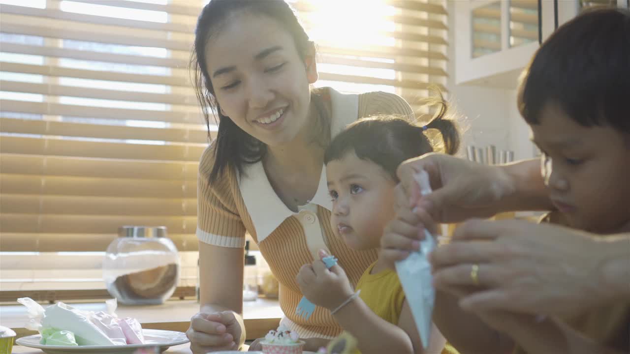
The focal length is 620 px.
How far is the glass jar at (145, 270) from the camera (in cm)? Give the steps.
Endpoints: (140, 226), (140, 305)
Real span ~ 27.1 cm
Apparent span = 305 - 226 = 79 px
Distance from the camera = focal length * real span / apparent span = 620 * 27.1 / 79 = 212.7 cm
